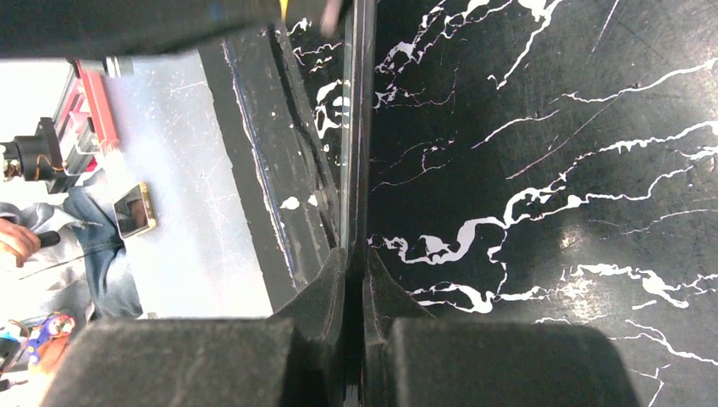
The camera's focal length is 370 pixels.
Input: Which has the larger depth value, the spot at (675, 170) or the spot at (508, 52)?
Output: It would be the spot at (508, 52).
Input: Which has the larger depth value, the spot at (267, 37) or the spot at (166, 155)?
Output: It would be the spot at (166, 155).
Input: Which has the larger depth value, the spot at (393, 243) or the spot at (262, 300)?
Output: It would be the spot at (262, 300).
